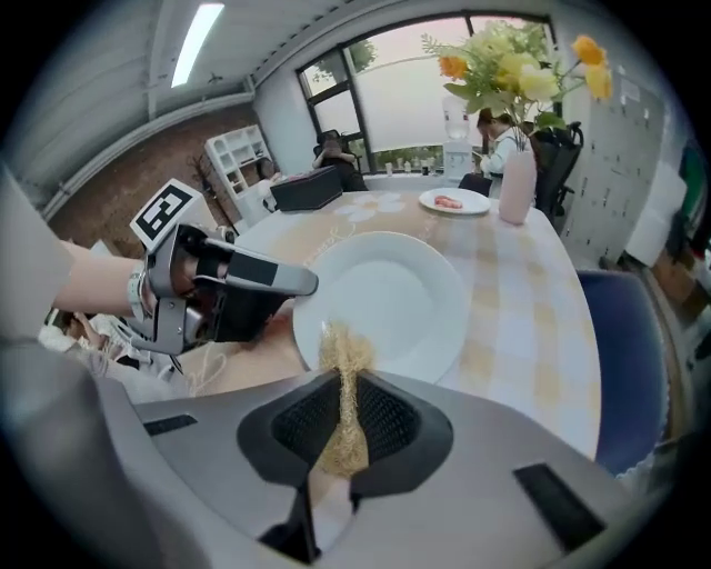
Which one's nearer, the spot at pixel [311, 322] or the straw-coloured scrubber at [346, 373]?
straw-coloured scrubber at [346, 373]
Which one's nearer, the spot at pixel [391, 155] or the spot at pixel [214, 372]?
spot at pixel [214, 372]
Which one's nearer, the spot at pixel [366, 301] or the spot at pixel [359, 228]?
spot at pixel [366, 301]
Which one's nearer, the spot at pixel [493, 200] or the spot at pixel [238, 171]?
spot at pixel [493, 200]
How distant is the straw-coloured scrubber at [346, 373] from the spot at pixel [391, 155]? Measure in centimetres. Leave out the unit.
297.6
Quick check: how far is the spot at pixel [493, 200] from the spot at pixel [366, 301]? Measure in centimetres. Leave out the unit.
40.5
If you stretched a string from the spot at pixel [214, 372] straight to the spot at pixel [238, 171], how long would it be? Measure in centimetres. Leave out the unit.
349.1
